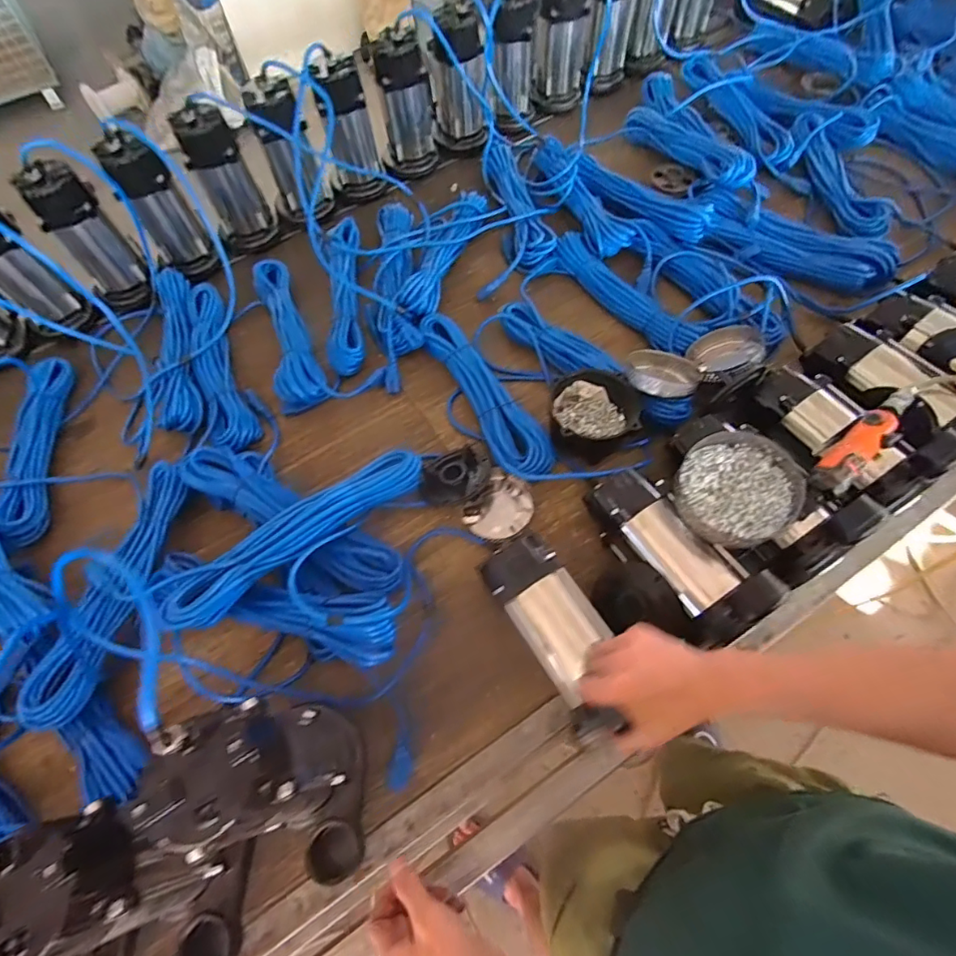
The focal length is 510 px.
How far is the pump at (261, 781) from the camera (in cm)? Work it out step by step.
Edge pixels: (126, 805), (364, 803)
True size across the view ≈ 21.2 cm
Apparent size = sqrt((364 - 126)^2 + (805 - 803)^2) = 238 px
Distance from the camera = focal length * true size / apparent size = 510 * 21.2 / 238 = 45.4 cm
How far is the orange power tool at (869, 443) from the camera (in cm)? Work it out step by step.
Edge pixels: (815, 487), (912, 392)
True size across the view ≈ 16.6 cm
Apparent size = sqrt((912 - 815)^2 + (487 - 392)^2) = 136 px
Distance from the camera = focal length * true size / apparent size = 510 * 16.6 / 136 = 62.2 cm
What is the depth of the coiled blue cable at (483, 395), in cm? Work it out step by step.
Edge pixels: (432, 315), (541, 477)
True size across the view ≈ 30.3 cm
Apparent size = sqrt((541 - 432)^2 + (477 - 315)^2) = 195 px
Distance from the camera = focal length * true size / apparent size = 510 * 30.3 / 195 = 79.2 cm
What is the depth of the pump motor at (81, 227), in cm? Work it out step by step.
Edge pixels: (33, 160), (137, 309)
True size across the view ≈ 32.1 cm
Apparent size = sqrt((137 - 33)^2 + (309 - 160)^2) = 182 px
Distance from the camera = focal length * true size / apparent size = 510 * 32.1 / 182 = 90.0 cm
